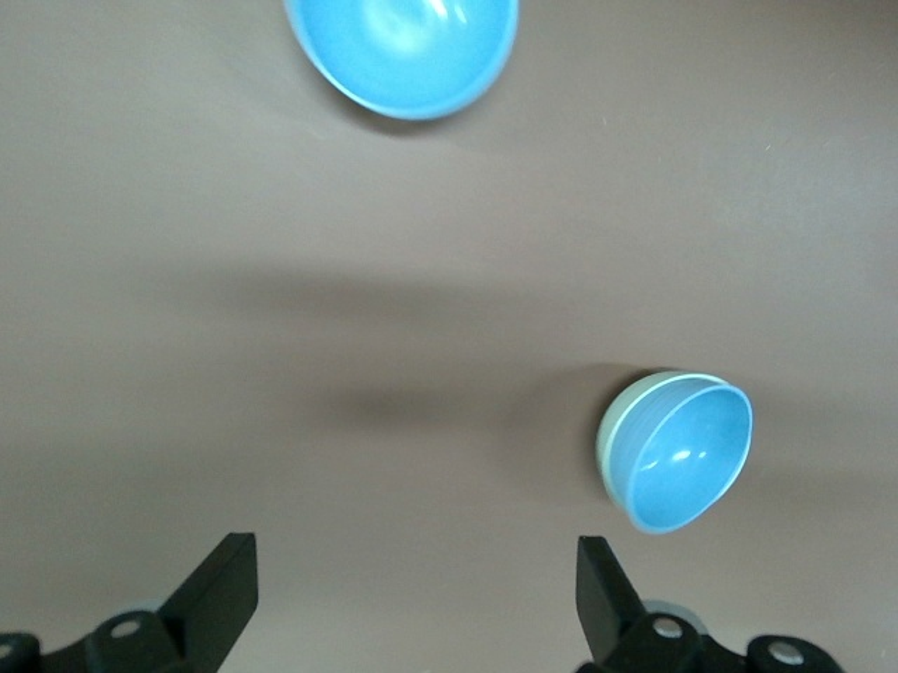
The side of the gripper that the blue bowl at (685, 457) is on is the right.
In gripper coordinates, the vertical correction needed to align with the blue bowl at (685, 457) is 7 cm down.
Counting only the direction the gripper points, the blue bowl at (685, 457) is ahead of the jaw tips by 31 cm.
